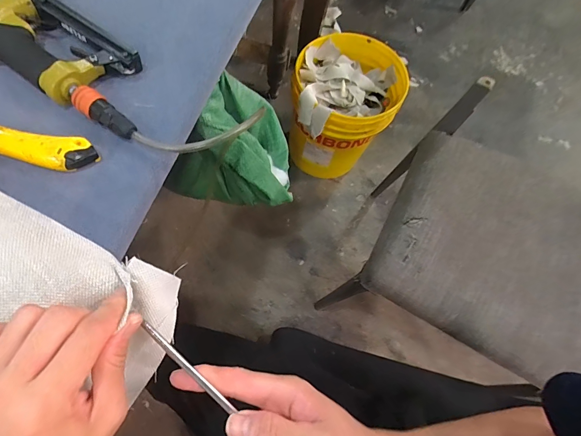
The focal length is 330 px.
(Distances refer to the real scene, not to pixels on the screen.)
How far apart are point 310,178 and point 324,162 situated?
9.6 centimetres

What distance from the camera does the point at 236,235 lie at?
1.140 meters

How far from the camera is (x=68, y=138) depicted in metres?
0.320

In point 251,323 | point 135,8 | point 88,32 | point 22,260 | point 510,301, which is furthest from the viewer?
point 251,323

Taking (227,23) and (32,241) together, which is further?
(227,23)

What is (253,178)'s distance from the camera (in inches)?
24.49

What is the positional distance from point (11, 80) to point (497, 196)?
0.863 m

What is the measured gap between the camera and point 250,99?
61.3 cm

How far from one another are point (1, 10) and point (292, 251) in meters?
0.957

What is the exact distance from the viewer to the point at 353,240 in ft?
3.938

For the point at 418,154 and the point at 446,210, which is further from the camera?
the point at 418,154

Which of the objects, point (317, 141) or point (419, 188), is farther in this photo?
point (317, 141)

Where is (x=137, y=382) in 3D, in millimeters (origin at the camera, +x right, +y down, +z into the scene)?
(-130, 139, 270)

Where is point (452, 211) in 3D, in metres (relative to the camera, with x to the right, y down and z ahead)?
(0.325, -0.013, 0.724)

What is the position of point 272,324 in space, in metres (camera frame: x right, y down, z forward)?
(-0.059, 0.324, 1.020)

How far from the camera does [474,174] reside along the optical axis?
0.784 meters

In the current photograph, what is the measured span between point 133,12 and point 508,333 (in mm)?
791

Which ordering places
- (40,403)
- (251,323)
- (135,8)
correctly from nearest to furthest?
(40,403)
(135,8)
(251,323)

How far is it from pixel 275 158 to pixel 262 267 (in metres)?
0.478

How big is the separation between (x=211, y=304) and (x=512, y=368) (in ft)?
2.464

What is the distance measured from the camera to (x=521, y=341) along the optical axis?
629 mm

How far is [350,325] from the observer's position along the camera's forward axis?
1.081m

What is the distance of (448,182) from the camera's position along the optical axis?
748mm
